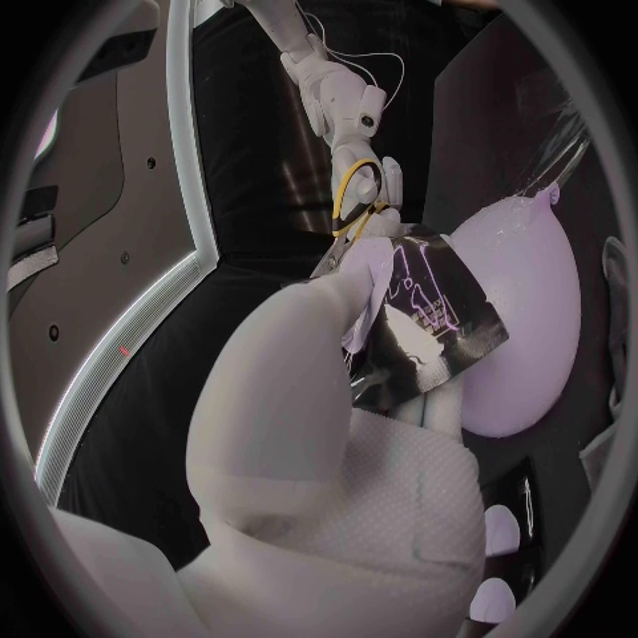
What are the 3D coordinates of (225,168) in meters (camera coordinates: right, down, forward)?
(-0.742, -0.941, 1.094)

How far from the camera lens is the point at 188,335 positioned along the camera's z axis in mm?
990

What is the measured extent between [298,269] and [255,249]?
44.4cm

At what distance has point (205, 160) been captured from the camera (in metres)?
1.09

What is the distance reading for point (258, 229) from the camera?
1318mm

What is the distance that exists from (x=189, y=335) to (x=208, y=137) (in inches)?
48.63

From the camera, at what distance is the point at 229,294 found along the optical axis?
1.23 meters

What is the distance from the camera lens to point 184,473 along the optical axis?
18.78 inches

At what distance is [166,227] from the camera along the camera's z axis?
100.9cm

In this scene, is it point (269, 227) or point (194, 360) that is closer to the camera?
point (194, 360)

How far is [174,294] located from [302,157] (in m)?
1.28

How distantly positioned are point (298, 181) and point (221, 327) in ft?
2.96

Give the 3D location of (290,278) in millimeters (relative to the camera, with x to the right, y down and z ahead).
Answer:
(-219, -237, 1263)

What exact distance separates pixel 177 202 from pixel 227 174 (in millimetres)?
446

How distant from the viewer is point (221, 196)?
123.4 cm

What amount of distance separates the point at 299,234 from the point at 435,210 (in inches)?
38.04

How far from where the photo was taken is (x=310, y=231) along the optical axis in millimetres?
1230

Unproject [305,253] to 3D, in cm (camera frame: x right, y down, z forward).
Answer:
(-12.2, -40.6, 133.2)

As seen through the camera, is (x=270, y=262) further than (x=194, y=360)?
Yes

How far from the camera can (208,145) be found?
3.322ft
